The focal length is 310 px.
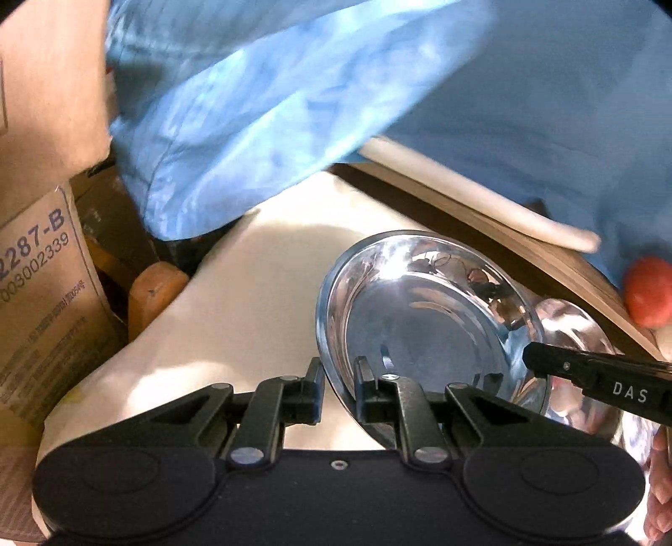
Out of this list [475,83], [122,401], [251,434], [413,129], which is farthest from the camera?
[413,129]

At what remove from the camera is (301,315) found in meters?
0.223

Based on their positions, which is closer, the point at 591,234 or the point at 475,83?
the point at 475,83

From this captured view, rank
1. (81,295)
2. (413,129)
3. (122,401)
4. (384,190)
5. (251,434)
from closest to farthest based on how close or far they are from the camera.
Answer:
(251,434) < (81,295) < (122,401) < (413,129) < (384,190)

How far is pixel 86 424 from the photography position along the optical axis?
0.127 metres

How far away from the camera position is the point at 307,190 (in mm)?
264

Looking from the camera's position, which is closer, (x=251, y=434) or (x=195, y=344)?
(x=251, y=434)

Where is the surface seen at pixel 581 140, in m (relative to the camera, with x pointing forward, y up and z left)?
(0.179, 0.121, -0.196)

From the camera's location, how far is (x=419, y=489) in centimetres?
4.9

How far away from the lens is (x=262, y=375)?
0.628ft

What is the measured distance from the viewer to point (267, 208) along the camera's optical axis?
26.2 centimetres

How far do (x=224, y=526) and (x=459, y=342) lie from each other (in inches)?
7.42

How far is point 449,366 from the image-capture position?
0.624 feet

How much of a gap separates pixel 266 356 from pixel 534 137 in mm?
265

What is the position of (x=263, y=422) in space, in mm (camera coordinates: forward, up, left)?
(72, -33, 19)

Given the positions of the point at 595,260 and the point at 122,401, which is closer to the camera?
the point at 122,401

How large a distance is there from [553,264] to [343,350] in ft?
0.619

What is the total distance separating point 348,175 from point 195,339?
185mm

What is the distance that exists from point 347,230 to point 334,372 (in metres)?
0.154

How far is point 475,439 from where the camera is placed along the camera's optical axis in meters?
0.064

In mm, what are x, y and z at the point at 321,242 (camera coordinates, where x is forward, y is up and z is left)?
(261, 38, 16)

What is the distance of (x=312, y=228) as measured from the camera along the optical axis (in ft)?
0.873

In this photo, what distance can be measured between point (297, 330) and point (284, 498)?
17.1 cm
